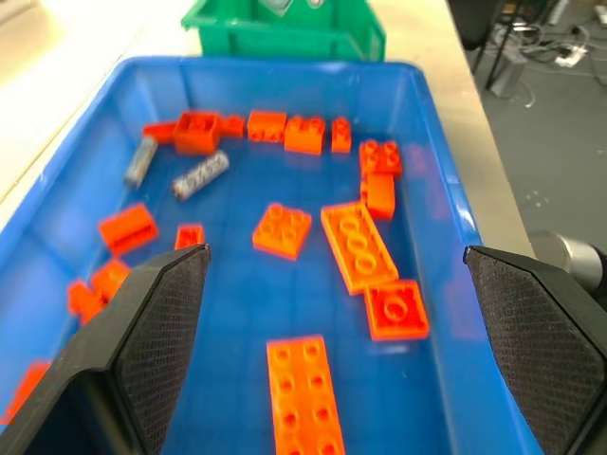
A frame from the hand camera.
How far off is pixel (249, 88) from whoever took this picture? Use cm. 30.2 centimeters, roughly.
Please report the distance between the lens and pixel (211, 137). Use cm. It's 28.9 centimeters away.
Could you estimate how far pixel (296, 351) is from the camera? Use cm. Maybe 19.3 centimeters.
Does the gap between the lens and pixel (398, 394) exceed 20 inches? no
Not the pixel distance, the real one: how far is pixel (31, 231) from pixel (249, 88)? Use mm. approx 187 millimeters
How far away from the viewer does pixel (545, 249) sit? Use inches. Its depth is about 15.4 inches.
